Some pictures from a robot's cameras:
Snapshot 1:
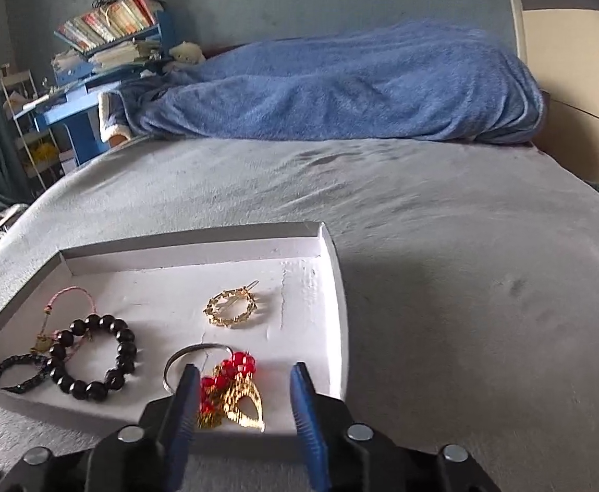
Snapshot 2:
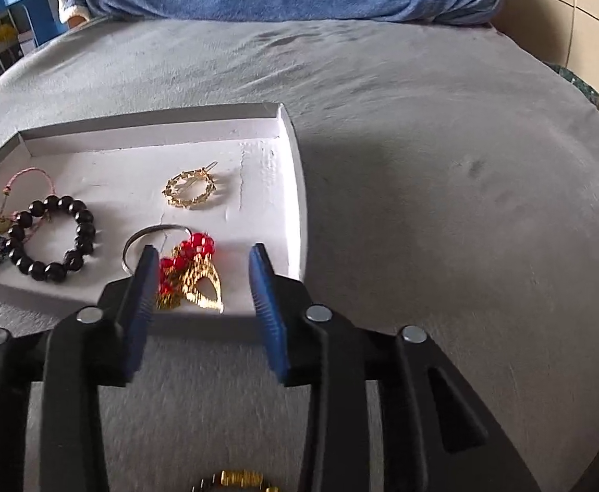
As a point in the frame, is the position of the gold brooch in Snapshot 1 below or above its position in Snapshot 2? below
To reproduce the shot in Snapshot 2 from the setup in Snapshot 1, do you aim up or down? down
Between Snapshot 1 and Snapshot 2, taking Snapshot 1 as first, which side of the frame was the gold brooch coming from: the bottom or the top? the bottom
